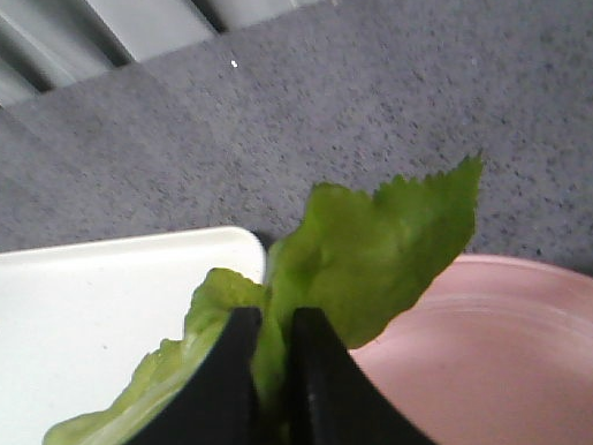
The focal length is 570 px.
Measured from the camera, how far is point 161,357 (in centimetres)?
15.7

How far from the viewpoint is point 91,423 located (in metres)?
0.15

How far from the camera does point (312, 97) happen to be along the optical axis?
38.8 cm

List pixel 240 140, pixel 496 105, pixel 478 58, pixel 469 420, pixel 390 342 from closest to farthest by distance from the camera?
1. pixel 469 420
2. pixel 390 342
3. pixel 496 105
4. pixel 478 58
5. pixel 240 140

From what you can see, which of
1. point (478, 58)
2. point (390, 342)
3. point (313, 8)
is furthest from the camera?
point (313, 8)

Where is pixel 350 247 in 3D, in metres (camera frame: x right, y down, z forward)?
(0.011, 0.005, 0.114)

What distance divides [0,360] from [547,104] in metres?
0.37

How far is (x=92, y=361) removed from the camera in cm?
34.3

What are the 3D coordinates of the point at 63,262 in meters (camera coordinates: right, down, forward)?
(-0.169, 0.029, 0.411)

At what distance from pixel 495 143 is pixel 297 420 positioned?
0.761 feet

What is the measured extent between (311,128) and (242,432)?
0.31 meters

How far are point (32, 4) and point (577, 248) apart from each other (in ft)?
1.60

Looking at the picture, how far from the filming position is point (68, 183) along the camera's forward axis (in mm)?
483

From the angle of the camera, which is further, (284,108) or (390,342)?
(284,108)

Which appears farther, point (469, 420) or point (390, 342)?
point (390, 342)

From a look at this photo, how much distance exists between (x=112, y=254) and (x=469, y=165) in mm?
313

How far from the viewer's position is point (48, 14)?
51.6 cm

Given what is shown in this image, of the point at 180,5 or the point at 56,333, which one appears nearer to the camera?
the point at 56,333

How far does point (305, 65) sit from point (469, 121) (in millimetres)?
147

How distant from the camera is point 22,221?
0.48 meters

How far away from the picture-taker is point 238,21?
0.49m

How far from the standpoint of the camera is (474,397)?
226 millimetres

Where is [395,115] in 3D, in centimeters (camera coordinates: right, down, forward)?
(5.9, -6.3, 33.9)
